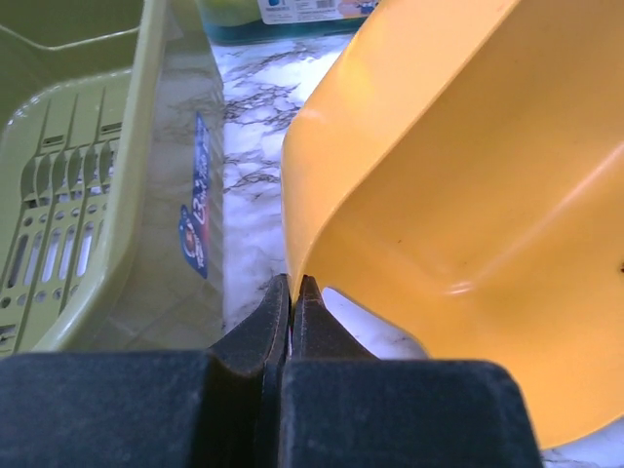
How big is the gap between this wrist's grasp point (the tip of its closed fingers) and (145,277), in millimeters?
69

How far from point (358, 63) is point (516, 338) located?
19.3cm

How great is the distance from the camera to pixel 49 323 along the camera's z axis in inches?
11.60

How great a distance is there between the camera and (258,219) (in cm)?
32.9

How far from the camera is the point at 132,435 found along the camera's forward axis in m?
0.030

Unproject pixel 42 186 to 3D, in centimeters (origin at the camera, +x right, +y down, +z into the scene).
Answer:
(-25.8, -4.9, 35.8)

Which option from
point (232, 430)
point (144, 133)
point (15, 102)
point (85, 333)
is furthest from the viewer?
point (15, 102)

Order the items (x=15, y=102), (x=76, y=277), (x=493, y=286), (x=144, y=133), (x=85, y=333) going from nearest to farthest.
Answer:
1. (x=85, y=333)
2. (x=144, y=133)
3. (x=493, y=286)
4. (x=76, y=277)
5. (x=15, y=102)

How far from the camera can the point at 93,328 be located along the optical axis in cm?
12.8

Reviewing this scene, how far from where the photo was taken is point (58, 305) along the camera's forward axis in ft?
0.982

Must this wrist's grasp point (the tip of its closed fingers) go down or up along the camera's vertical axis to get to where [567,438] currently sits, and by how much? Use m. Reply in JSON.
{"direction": "down", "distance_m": 0.087}

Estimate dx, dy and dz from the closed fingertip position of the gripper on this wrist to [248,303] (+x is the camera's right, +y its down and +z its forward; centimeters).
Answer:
(-4.5, 3.2, 14.8)

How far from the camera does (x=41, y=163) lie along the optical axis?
36.7cm

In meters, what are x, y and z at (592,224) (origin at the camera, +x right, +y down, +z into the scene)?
(0.171, -0.009, 0.232)

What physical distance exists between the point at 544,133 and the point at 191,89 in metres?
0.224

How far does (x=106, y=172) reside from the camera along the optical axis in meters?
0.354

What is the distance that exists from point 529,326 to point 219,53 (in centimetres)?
41.5

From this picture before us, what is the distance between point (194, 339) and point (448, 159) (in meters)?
0.177

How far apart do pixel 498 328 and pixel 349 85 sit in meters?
0.185

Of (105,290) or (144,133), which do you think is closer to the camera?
(105,290)

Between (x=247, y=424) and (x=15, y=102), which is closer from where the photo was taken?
(x=247, y=424)

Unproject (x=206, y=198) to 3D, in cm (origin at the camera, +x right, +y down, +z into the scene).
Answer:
(-7.4, -2.8, 26.1)

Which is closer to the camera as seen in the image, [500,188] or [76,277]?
[500,188]

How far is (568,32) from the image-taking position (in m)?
0.175

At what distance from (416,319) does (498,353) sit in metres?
0.055

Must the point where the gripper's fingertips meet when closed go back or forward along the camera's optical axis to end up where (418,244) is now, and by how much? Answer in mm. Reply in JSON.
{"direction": "forward", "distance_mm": 89}

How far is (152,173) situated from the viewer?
0.591 ft
